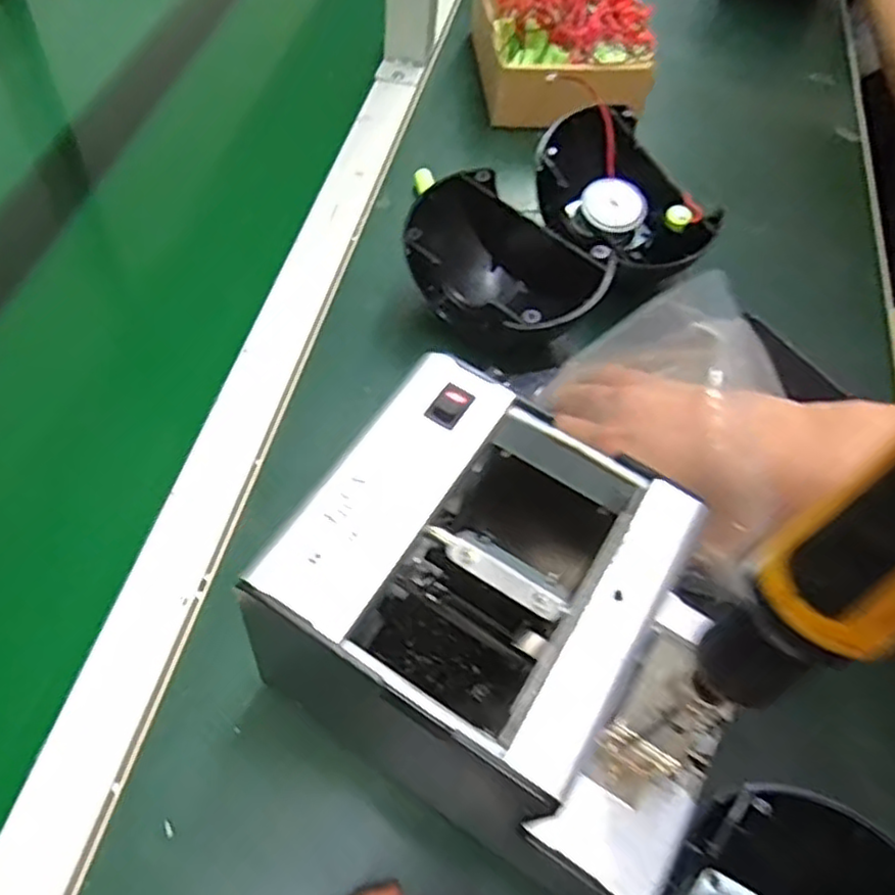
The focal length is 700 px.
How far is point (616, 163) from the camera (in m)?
0.463
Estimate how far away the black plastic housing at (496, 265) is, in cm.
47.1
